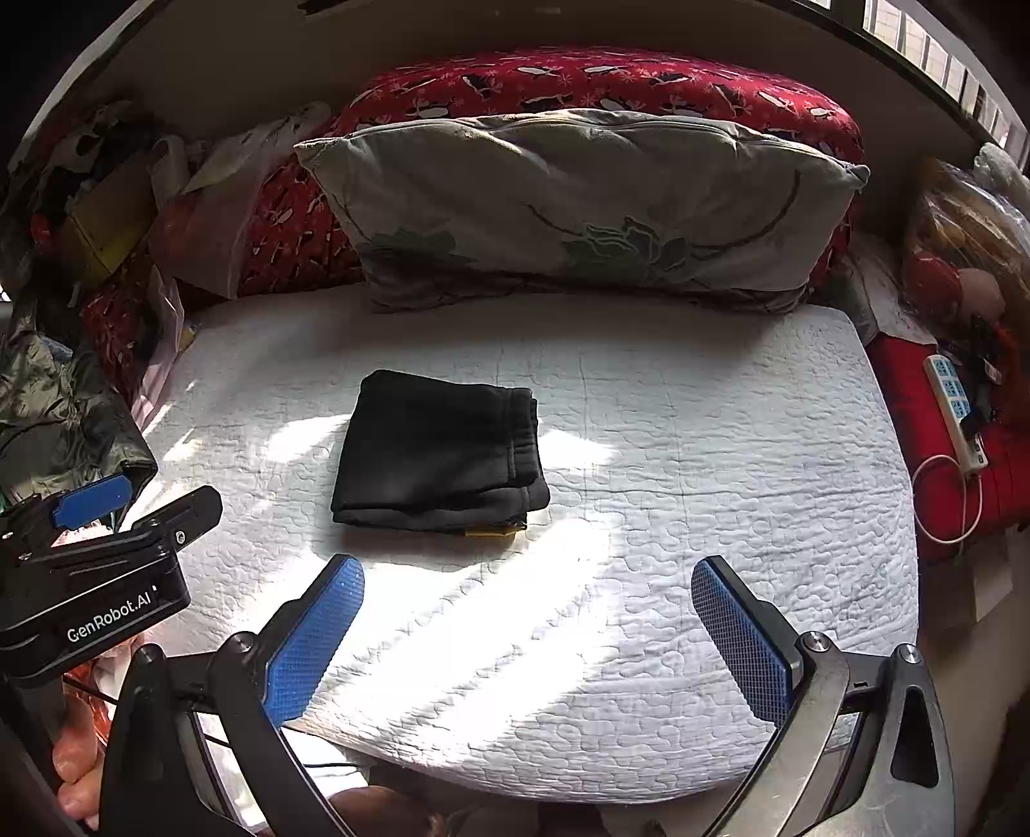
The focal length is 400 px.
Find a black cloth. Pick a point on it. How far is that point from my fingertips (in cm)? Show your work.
Where the fingertips would meet: at (527, 551), depth ≈ 12.9 cm
Black cloth: at (434, 454), depth ≈ 32.1 cm
Ahead = object depth − fingertip depth = 32.1 − 12.9 = 19.2 cm
Right of the fingertips ≈ -7.5 cm
Down from the fingertips ≈ -2.6 cm
Distance = √(ahead² + right² + down²) = √(19.2² + (-7.5)² + (-2.6)²) = 20.8 cm
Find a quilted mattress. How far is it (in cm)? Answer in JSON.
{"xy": [552, 660], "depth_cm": 30.8}
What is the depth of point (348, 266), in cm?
56.2
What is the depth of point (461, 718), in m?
0.290
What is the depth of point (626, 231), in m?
0.383
